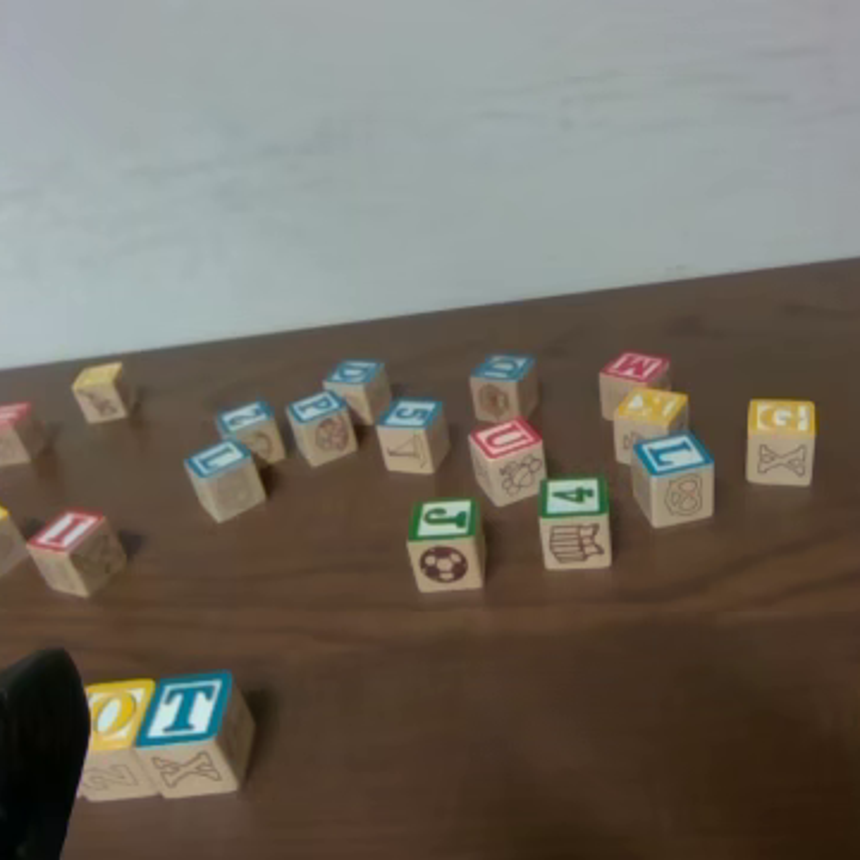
Measured along the approach axis, the fingertips are short of the wooden cube at (x=505, y=443) by 0.28 m.
Before approaching the block at (x=197, y=727), the arm must first move 0.09 m left and 0.14 m down.
Along where the gripper points, the separation between its tips and the block at (x=197, y=727) is 0.13 m.
Relative to the jaws, the side-to-side position of the wooden cube at (x=505, y=443) is 0.02 m right.
